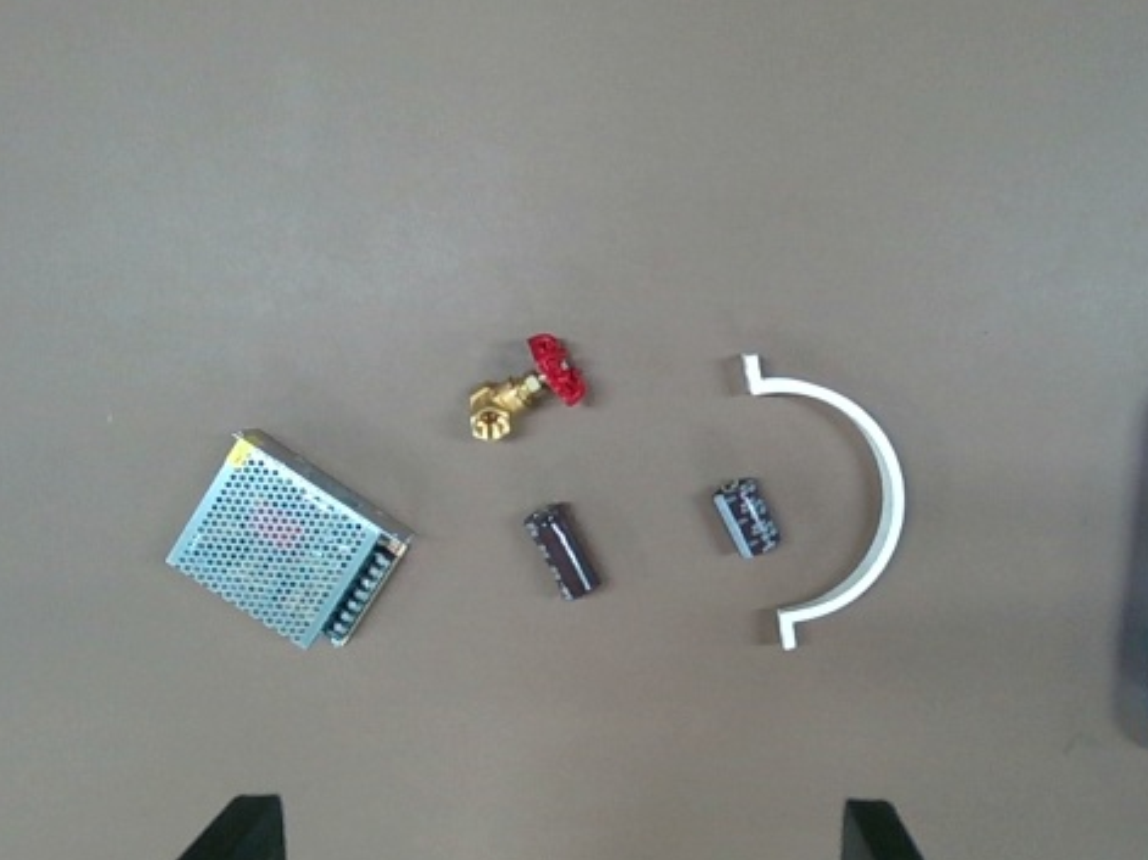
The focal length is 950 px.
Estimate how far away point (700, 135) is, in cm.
60.9
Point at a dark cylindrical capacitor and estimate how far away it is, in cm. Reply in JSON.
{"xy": [552, 532], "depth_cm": 62.4}
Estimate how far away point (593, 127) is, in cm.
60.9
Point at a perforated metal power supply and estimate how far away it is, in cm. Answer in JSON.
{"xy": [286, 544], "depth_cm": 61.9}
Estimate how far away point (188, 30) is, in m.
0.60
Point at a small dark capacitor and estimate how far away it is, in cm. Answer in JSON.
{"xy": [751, 527], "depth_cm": 61.6}
